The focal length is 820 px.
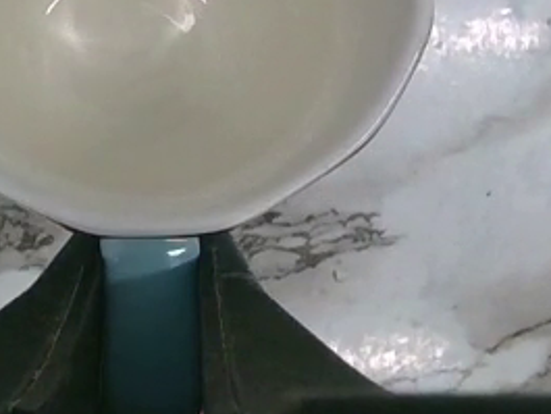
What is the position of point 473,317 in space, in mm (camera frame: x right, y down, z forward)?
(58, 32, 254)

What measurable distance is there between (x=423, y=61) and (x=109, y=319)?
0.535 feet

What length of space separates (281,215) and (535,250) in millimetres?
79

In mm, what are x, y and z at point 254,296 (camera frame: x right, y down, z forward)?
(-3, 11, 107)

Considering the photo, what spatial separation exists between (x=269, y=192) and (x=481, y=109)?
0.476ft

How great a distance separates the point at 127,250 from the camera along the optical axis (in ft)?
0.406

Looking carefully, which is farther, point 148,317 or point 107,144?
point 107,144

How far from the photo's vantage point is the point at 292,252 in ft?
0.783

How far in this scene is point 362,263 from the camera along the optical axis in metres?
0.244

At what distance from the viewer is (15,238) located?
221 millimetres

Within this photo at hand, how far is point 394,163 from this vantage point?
0.791 ft

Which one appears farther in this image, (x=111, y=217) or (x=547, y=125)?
(x=547, y=125)

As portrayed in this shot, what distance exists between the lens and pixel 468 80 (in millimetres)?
242

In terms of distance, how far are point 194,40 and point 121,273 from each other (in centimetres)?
4.9

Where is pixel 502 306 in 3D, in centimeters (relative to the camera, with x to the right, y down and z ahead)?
(6.7, 2.9, 25.5)

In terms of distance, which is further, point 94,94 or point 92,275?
point 94,94

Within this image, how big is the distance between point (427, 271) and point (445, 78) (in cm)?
5.7

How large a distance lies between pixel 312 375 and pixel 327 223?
0.157m

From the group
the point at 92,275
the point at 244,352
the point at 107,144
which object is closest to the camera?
the point at 244,352

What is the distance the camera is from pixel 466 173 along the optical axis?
0.246 meters

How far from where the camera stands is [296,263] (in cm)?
23.9

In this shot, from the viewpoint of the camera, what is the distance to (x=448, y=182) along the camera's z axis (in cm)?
24.6

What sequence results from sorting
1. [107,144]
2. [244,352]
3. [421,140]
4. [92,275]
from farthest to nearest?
[421,140]
[107,144]
[92,275]
[244,352]
